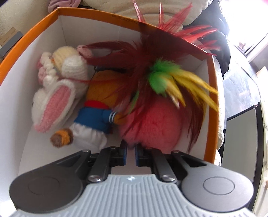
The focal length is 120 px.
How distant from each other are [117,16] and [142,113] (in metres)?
0.122

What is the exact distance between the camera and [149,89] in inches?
5.23

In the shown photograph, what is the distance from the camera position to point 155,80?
122mm

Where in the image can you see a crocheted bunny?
(56, 93)

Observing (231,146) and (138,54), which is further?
(231,146)

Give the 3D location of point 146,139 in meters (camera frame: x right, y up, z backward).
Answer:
(0.016, -0.028, -0.131)

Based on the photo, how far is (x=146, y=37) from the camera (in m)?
0.132

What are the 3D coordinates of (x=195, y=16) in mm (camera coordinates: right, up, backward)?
(206, 307, -268)

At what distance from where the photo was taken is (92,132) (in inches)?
5.40

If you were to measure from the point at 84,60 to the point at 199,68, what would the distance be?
0.145 meters

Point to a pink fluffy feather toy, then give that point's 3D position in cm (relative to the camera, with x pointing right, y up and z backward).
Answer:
[155, 120], at (2.6, -0.8, -13.3)

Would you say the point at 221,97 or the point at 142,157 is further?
the point at 221,97

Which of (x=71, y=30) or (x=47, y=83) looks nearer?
(x=47, y=83)

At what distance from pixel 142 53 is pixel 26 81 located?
0.155 meters

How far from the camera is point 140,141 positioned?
0.430 feet

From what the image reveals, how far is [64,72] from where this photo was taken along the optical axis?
126 millimetres

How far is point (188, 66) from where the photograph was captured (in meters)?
0.146

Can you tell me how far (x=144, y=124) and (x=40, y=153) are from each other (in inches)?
6.24

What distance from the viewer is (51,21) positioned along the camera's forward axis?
109 millimetres
